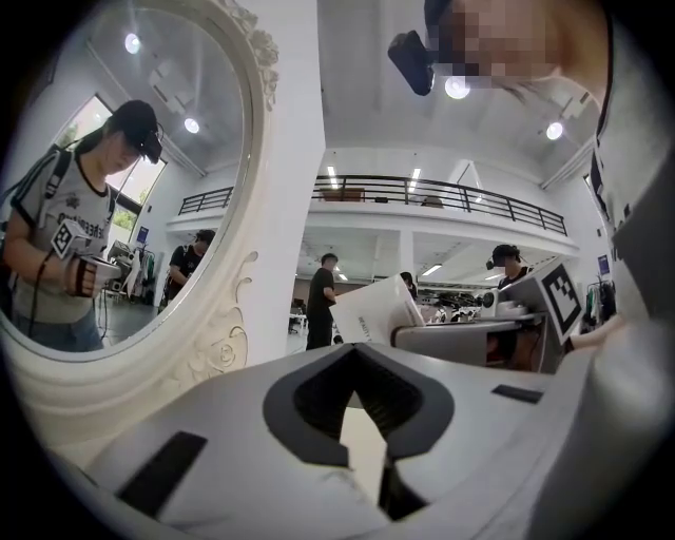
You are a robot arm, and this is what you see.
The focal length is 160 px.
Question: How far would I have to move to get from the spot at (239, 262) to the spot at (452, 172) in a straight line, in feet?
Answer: 16

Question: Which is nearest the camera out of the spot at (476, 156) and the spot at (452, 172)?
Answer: spot at (476, 156)

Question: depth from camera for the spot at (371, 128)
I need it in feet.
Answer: 9

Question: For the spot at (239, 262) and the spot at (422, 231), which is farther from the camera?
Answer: spot at (422, 231)

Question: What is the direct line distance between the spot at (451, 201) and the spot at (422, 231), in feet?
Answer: 5

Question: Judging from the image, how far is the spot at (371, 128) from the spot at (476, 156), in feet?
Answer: 8

